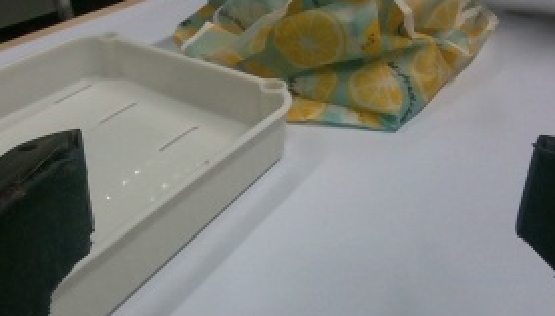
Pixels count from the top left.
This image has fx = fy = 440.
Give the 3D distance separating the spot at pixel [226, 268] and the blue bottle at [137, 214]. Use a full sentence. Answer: I don't see a blue bottle.
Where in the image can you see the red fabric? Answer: The camera can't see the red fabric from here.
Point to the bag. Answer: [360, 43]
